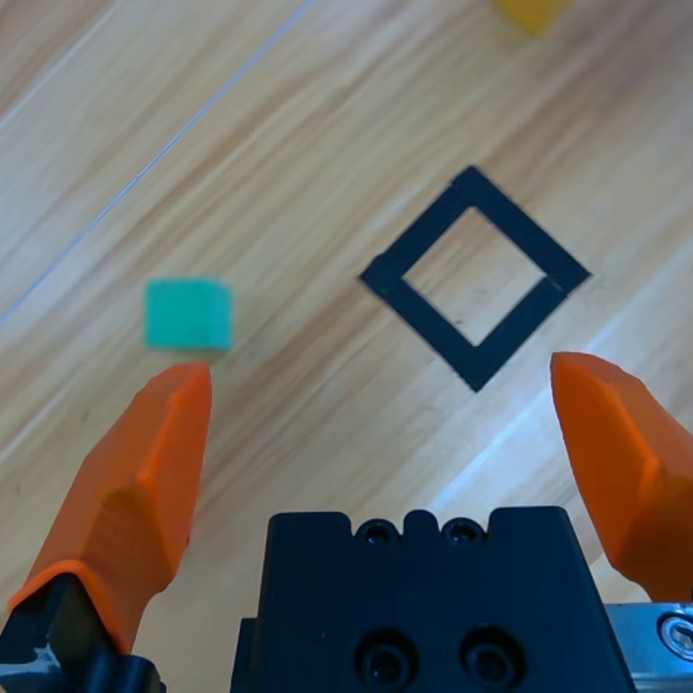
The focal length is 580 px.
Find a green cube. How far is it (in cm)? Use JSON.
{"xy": [187, 309], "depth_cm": 33.2}
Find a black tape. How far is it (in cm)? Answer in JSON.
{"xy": [472, 189], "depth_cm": 36.1}
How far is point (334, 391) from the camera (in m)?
0.361
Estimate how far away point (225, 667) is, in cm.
35.6
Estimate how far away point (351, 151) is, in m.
0.370
